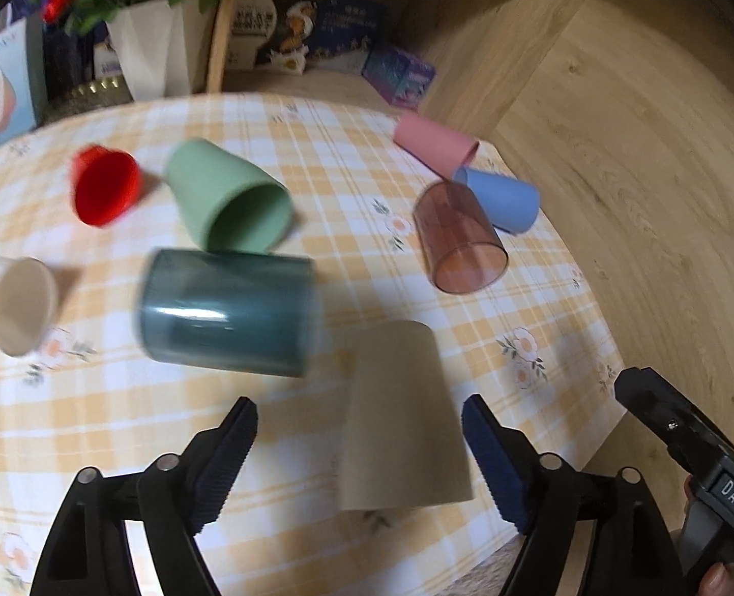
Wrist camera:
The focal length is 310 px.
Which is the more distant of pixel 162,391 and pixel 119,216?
pixel 119,216

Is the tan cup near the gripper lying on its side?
No, the tan cup is standing upside down.

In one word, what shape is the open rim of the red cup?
round

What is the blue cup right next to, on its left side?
the clear brown cup

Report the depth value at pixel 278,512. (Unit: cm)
14

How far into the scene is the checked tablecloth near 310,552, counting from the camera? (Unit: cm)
13

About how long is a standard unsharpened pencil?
about 19 cm

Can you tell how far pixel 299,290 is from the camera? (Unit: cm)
15

